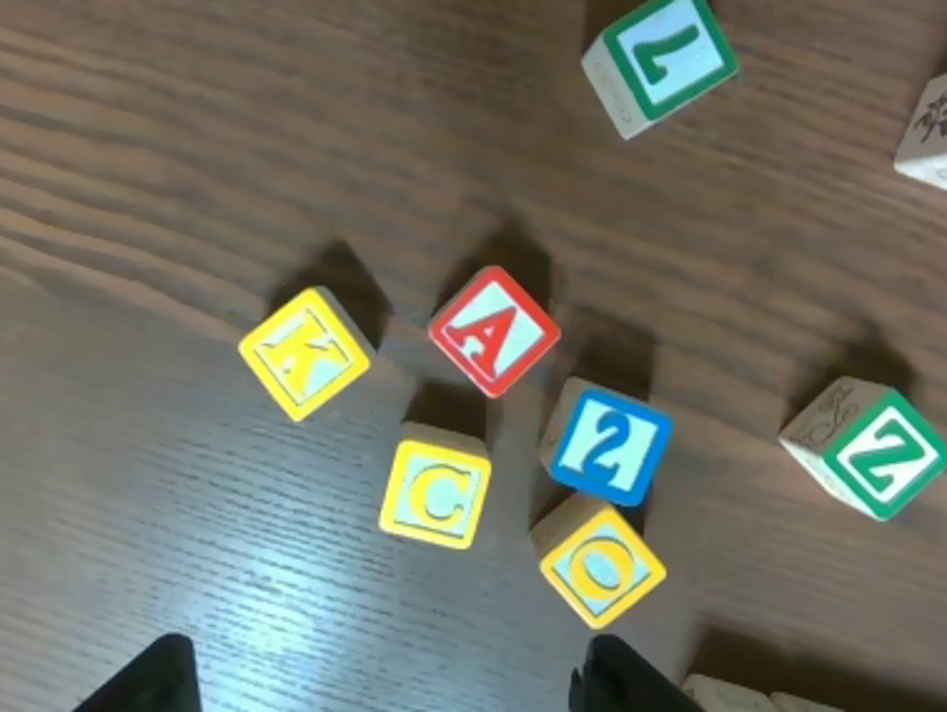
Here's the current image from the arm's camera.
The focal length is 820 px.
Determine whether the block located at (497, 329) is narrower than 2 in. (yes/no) yes
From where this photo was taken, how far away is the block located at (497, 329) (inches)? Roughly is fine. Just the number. 10
